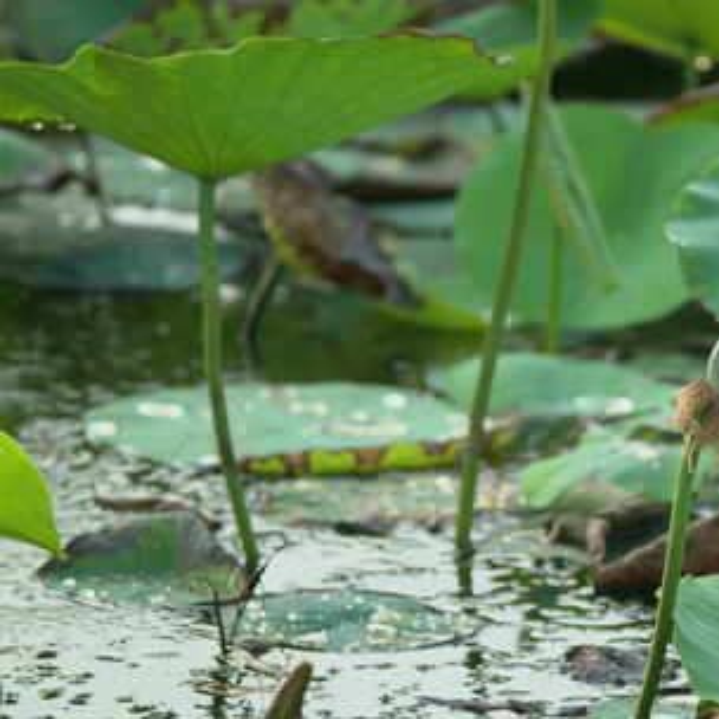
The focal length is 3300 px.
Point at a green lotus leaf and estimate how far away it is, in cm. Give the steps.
Position in the image: (284, 426)
Opposite edges: (86, 417), (464, 426)
Span in the image = √((464 - 86)² + (426 - 417)²) = 378 px
True span ≈ 35.4 cm
Depth = focal length × true span / span in the image = 3300 × 35.4 / 378 = 309.0 cm
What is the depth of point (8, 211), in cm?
406.8
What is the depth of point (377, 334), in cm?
367.0
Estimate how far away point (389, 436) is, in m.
3.049
